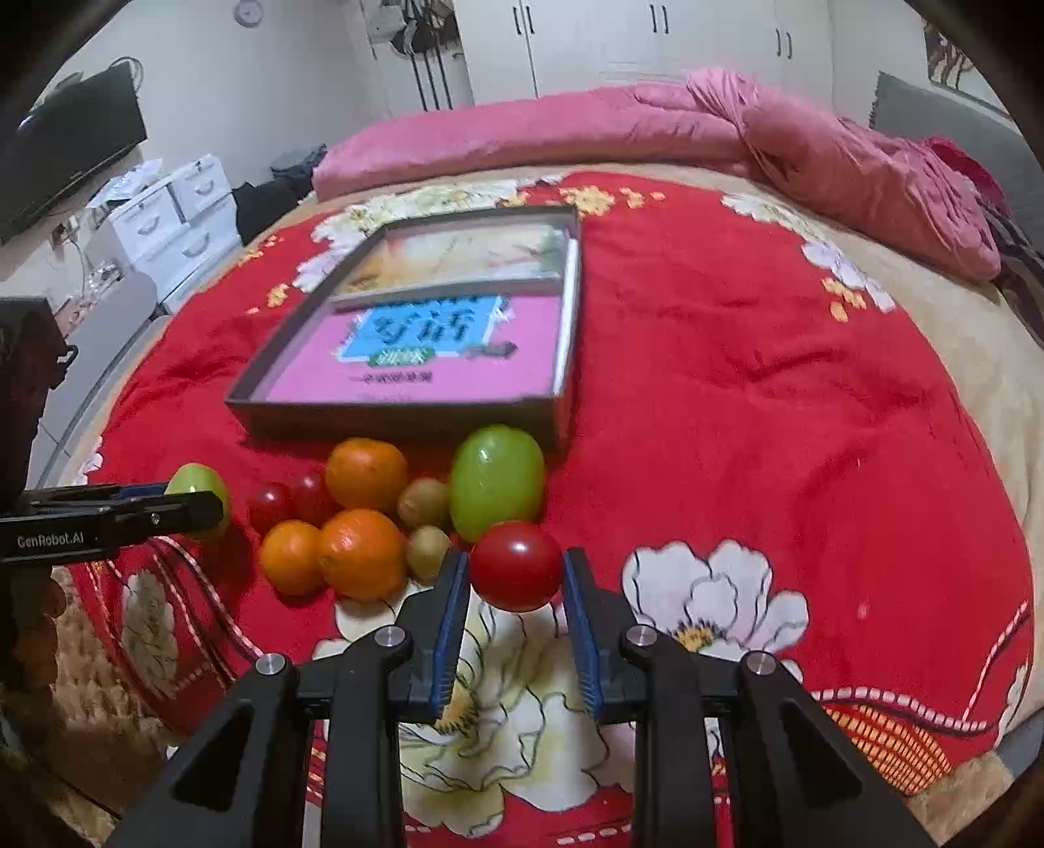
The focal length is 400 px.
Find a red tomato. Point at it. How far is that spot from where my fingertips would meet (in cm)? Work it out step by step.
Where the fingertips would meet: at (521, 566), depth ≈ 12.9 cm
Red tomato: at (516, 565), depth ≈ 11.2 cm
Forward = object depth − fingertip depth = 11.2 − 12.9 = -1.7 cm
Right of the fingertips ≈ -0.2 cm
Down from the fingertips ≈ -0.5 cm
Total distance = √(forward² + right² + down²) = √((-1.7)² + (-0.2)² + (-0.5)²) = 1.8 cm
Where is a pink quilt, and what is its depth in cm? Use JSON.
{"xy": [588, 130], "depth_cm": 55.1}
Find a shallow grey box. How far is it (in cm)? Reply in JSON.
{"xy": [405, 421], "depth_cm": 19.8}
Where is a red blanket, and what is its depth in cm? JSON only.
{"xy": [751, 417], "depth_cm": 19.3}
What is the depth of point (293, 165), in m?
1.50
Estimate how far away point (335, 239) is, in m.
0.44
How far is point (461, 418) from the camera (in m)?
0.19
